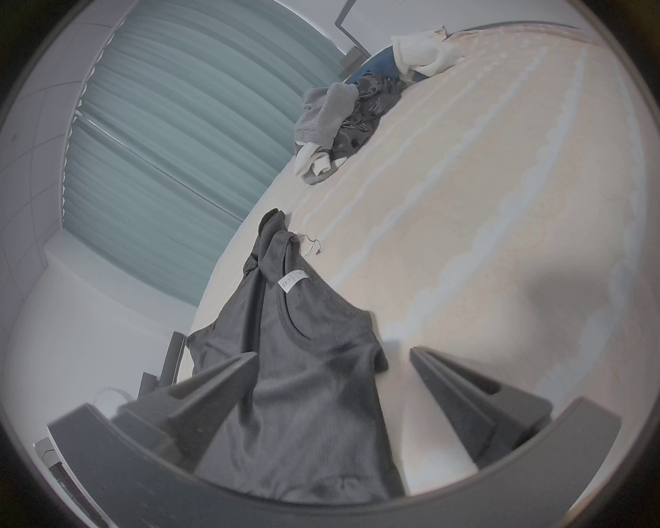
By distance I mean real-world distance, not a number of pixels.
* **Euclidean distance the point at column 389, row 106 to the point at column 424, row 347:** 423 millimeters
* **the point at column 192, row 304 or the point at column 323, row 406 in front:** the point at column 323, row 406
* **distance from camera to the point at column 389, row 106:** 280 millimeters
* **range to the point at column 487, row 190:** 89 millimeters
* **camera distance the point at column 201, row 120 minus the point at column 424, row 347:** 894 millimeters
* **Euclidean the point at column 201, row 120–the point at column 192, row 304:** 2331 millimeters
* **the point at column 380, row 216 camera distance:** 159 millimeters
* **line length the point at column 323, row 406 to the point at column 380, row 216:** 162 millimeters
